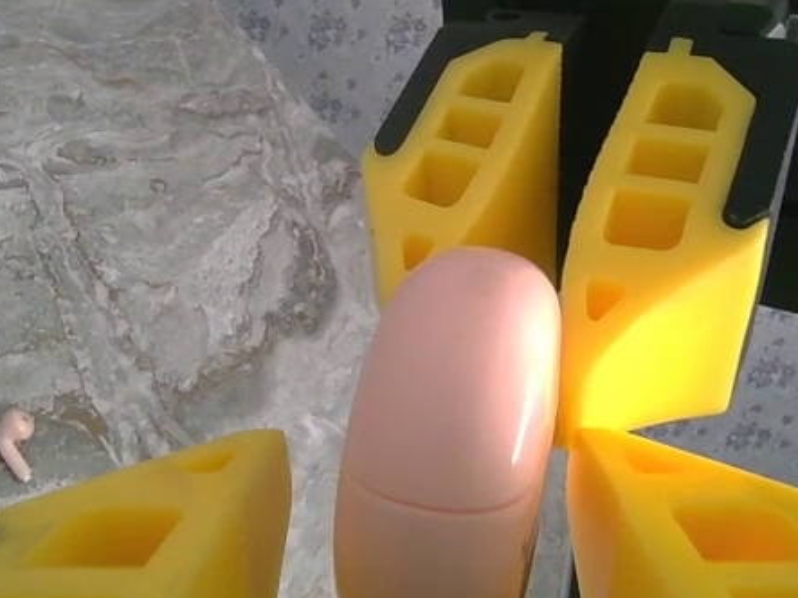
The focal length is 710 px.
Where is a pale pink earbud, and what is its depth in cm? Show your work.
Location: (13, 436)
Edge pixels: (12, 472), (14, 407)
Apparent size = sqrt((14 - 12)**2 + (472 - 407)**2) = 65 px
Actual size ~ 2.9 cm
Distance = focal length * actual size / apparent size = 710 * 2.9 / 65 = 31.7 cm
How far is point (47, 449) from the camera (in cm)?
33.9
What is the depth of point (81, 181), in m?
0.444
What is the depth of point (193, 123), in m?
0.553
